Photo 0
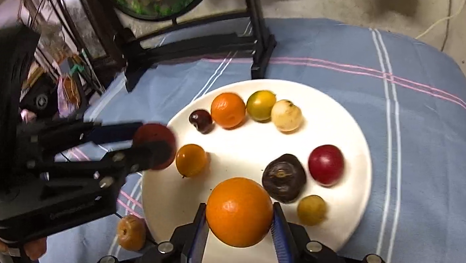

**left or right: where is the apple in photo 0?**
left

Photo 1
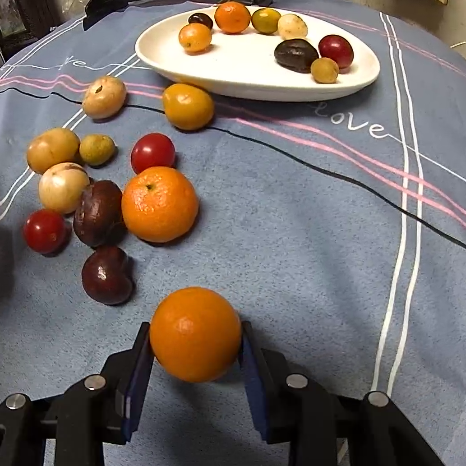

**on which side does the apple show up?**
right

